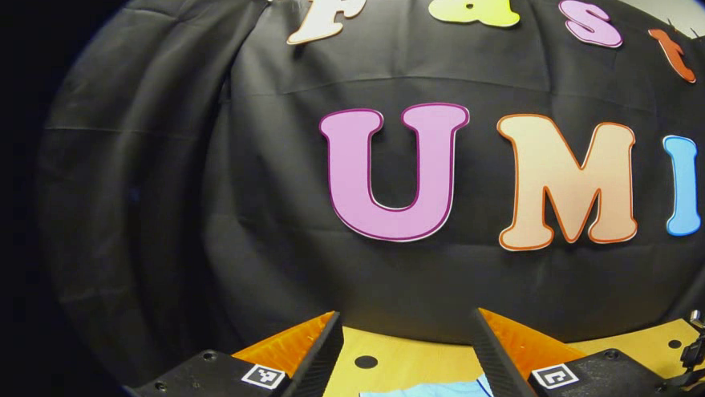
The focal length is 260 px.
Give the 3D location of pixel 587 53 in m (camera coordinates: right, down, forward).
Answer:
(0.484, -0.387, 0.289)

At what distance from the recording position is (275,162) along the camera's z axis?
0.53 meters

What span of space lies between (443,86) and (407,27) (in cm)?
21.1

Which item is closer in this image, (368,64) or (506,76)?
(506,76)

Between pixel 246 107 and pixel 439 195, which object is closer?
pixel 439 195

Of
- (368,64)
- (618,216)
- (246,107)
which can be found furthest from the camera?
(246,107)

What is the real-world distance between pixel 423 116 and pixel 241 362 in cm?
41.3

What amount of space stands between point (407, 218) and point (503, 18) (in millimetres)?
559

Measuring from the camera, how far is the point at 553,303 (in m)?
0.34

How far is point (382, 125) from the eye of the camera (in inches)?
16.83

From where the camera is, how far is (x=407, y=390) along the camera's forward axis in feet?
1.11

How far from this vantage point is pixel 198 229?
0.58m

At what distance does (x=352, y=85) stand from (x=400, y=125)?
14.8 centimetres

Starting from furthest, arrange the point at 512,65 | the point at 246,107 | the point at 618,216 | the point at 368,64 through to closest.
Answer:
1. the point at 246,107
2. the point at 368,64
3. the point at 512,65
4. the point at 618,216

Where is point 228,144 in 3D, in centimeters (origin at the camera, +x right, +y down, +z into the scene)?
(-31.7, -15.0, 58.0)

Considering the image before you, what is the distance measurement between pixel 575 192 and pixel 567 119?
0.15 m

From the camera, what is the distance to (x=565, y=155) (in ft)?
1.02

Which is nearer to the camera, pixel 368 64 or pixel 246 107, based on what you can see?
pixel 368 64

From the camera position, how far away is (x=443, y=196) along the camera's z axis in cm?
39.2

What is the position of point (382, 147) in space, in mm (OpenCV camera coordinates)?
(50, -100, 438)

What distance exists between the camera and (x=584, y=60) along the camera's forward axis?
294mm

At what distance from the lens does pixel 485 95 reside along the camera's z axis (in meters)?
0.37

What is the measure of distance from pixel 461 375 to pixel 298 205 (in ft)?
1.68
